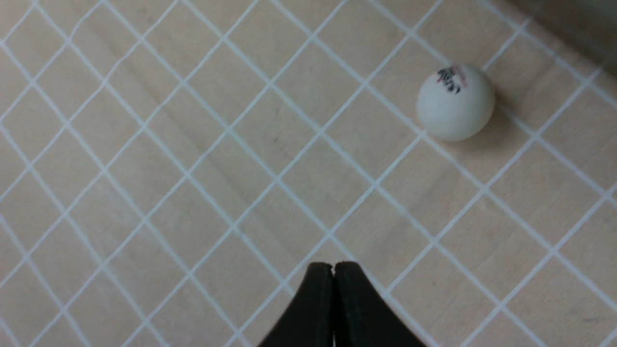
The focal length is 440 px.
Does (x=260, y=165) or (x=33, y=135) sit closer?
(x=260, y=165)

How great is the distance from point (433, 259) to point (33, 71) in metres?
0.314

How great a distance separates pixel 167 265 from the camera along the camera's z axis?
11.13 inches

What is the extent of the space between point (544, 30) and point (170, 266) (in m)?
0.267

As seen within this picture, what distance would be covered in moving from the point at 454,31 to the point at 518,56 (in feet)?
0.130

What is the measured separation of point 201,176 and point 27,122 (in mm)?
147

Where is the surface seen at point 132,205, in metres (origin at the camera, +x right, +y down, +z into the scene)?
(-0.124, 0.016, 0.294)

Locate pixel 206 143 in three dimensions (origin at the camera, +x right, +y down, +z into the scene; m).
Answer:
(-0.074, -0.025, 0.288)

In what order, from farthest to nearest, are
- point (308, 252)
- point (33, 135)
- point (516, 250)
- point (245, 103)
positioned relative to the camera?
point (33, 135) > point (245, 103) > point (308, 252) > point (516, 250)

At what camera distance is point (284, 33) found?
0.286 meters

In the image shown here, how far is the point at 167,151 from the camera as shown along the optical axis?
0.294 metres

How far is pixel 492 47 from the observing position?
256mm

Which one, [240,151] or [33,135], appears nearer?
[240,151]

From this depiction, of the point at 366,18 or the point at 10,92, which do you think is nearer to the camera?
the point at 366,18

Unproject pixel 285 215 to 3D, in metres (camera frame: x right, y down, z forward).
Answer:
(-0.020, 0.021, 0.271)

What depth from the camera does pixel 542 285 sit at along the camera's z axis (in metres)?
0.235

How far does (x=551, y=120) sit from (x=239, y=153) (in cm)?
18.6

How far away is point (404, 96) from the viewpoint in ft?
0.867

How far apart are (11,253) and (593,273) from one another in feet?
1.211

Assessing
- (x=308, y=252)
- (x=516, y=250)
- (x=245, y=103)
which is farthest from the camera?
(x=245, y=103)

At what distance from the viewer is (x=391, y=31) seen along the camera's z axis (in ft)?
0.888

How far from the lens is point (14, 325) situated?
300 millimetres

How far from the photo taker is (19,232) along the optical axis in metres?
0.310
